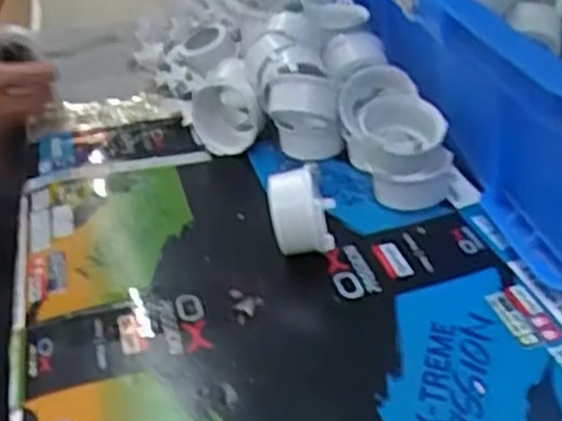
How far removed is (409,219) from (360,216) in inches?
1.36

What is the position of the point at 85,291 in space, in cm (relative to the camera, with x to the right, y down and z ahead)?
(-11.3, 4.7, 46.4)

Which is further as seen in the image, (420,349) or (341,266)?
(341,266)

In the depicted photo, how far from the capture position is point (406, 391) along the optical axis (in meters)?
0.38

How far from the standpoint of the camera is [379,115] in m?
0.53

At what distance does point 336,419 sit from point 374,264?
128 millimetres

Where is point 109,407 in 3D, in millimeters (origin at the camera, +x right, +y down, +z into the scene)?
(-81, 94, 380)

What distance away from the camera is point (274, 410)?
1.221 ft

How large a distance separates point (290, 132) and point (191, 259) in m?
0.15

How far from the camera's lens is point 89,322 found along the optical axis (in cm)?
43.9

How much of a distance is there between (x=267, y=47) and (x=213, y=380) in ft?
0.91

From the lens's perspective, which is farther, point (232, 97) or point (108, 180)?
point (232, 97)

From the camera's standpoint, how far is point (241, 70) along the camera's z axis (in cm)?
61.1

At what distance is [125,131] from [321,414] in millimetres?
354

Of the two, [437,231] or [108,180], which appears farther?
[108,180]

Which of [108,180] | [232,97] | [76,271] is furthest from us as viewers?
[232,97]

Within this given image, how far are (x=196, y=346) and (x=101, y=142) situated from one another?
269mm

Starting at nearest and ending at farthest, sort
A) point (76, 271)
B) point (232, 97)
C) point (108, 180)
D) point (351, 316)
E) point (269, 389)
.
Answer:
point (269, 389), point (351, 316), point (76, 271), point (108, 180), point (232, 97)

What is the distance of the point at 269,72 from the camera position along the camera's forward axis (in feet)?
1.86

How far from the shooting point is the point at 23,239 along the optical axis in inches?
21.06

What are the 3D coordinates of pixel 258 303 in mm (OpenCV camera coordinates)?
(-12, 51, 442)

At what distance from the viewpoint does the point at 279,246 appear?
47.4 centimetres

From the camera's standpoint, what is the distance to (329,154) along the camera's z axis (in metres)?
0.59
